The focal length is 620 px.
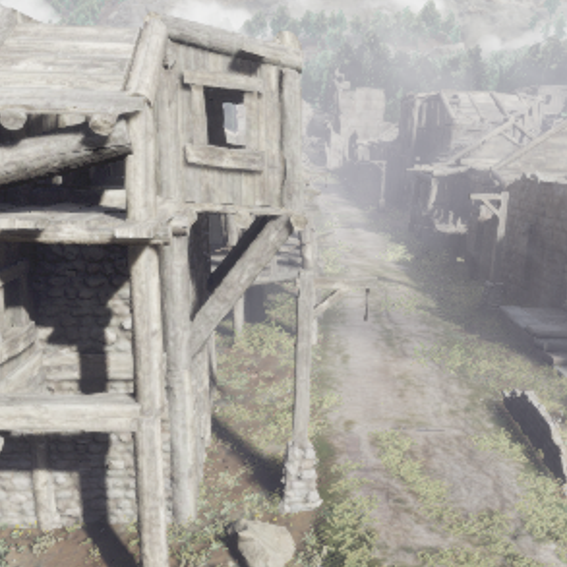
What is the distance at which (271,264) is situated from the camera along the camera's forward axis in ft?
66.8

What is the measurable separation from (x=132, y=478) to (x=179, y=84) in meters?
7.35

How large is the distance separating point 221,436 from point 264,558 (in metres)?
4.52

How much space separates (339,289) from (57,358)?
535 centimetres

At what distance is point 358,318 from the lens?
22.9 metres

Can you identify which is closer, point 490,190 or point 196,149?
point 196,149

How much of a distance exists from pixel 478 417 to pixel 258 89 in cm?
1009

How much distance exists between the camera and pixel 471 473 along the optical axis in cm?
1334

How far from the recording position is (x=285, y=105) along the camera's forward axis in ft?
34.8

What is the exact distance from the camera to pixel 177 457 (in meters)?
11.8

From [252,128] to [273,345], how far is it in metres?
10.4

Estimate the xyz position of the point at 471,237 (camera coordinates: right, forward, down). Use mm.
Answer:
(9642, 31505, -2371)

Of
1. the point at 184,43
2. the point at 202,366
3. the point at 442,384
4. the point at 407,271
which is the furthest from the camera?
the point at 407,271

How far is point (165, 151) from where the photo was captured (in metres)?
10.6

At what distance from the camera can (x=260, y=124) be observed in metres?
10.7

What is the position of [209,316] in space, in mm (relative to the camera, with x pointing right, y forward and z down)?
(-1338, 11405, 607)

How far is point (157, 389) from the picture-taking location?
9.30m

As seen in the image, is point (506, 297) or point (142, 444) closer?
point (142, 444)

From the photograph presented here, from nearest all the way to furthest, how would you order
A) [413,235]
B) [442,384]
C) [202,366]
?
[202,366] → [442,384] → [413,235]

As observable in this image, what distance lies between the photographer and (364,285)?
465 inches

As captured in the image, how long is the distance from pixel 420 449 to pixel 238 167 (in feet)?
25.8

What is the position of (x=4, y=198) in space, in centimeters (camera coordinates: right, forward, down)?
(-474, 1070, -145)

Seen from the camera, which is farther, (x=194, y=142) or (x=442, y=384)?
(x=442, y=384)
